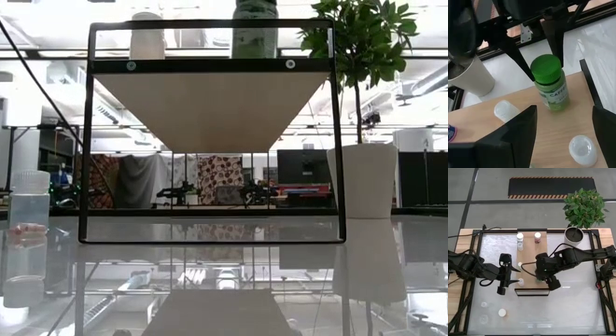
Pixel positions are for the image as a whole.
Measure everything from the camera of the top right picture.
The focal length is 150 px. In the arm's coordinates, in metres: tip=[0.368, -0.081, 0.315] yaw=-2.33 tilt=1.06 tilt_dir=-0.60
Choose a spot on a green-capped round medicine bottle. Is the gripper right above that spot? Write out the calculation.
Green-capped round medicine bottle: at (550, 83)
Where the gripper would land: (583, 153)
Error right in the picture ≈ -0.031 m
Error up in the picture ≈ 0.085 m
Picture right, in the arm's axes = (cos(yaw), sin(yaw)) = (cos(-2.33), sin(-2.33)) = (-0.688, -0.725)
Picture up, in the arm's axes = (-sin(yaw), cos(yaw)) = (0.725, -0.688)
Move = error right * picture right + error up * picture up = -0.031 * (-0.688, -0.725) + 0.085 * (0.725, -0.688) = (0.083, -0.036) m
Goal = tip + move = (0.368, -0.081) + (0.083, -0.036) = (0.451, -0.117) m
Distance to move = sqrt(0.083^2 + (-0.036)^2) = 0.090 m
Lined up (within 0.02 m)? 0.090 >= 0.02, so no
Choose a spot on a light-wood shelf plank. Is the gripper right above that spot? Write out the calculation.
Light-wood shelf plank: at (580, 112)
Where the gripper would land: (583, 153)
Error right in the picture ≈ 0.000 m
Error up in the picture ≈ 0.086 m
Picture right, in the arm's axes = (cos(yaw), sin(yaw)) = (cos(-2.33), sin(-2.33)) = (-0.688, -0.725)
Picture up, in the arm's axes = (-sin(yaw), cos(yaw)) = (0.725, -0.688)
Move = error right * picture right + error up * picture up = 0.000 * (-0.688, -0.725) + 0.086 * (0.725, -0.688) = (0.062, -0.059) m
Goal = tip + move = (0.368, -0.081) + (0.062, -0.059) = (0.430, -0.140) m
Distance to move = sqrt(0.062^2 + (-0.059)^2) = 0.086 m
Lined up (within 0.02 m)? 0.086 >= 0.02, so no
